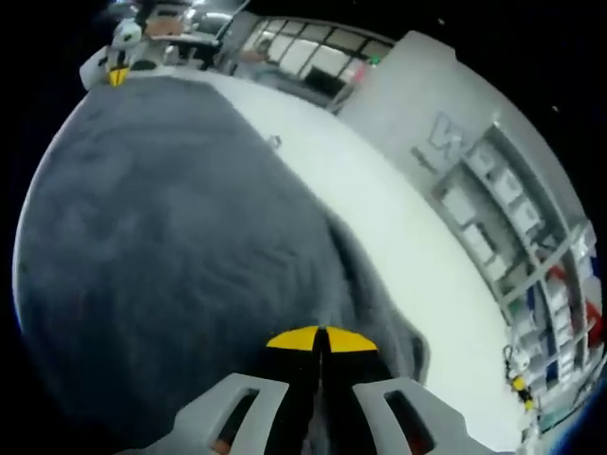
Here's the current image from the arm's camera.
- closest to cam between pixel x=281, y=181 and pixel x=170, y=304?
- Pixel x=170, y=304.
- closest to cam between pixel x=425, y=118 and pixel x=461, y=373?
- Pixel x=461, y=373.
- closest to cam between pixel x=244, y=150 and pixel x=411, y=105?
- Pixel x=244, y=150.
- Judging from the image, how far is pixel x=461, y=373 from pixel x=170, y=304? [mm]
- 352mm.
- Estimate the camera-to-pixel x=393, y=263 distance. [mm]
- 259mm.
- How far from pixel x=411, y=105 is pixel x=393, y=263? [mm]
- 2762mm.
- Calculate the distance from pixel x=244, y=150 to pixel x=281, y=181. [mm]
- 67mm.
